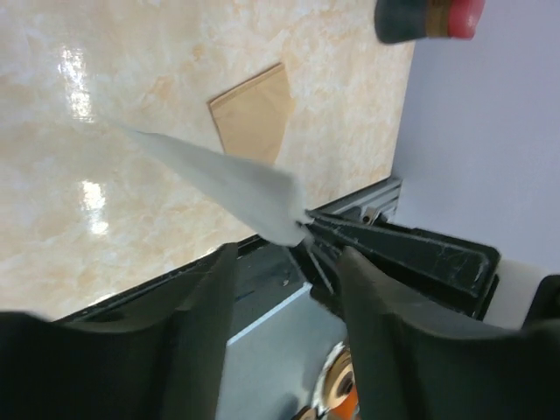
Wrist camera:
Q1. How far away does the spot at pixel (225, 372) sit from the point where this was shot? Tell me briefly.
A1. Along the camera's viewing axis, the spot at pixel (225, 372) is 0.469 m out.

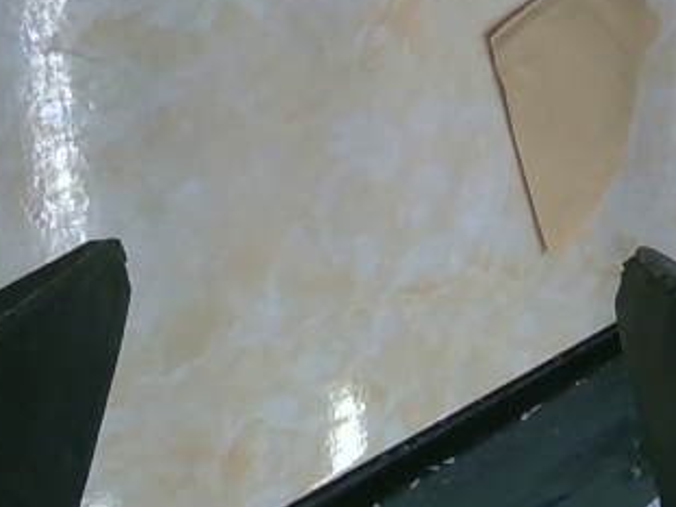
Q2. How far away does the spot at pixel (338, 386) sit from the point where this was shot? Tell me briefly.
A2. Along the camera's viewing axis, the spot at pixel (338, 386) is 0.328 m out.

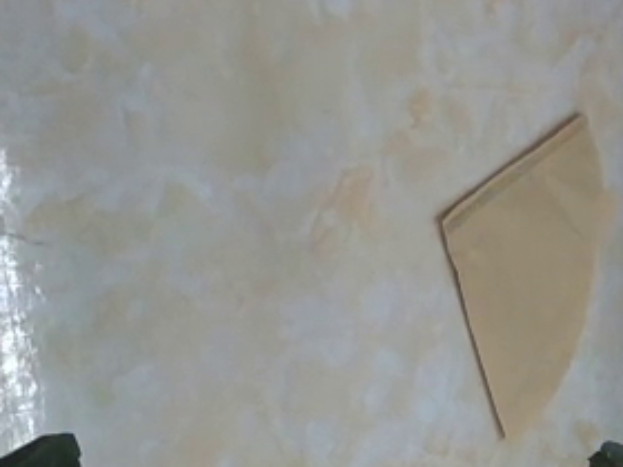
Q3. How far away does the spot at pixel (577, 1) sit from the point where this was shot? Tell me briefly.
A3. Along the camera's viewing axis, the spot at pixel (577, 1) is 0.409 m out.

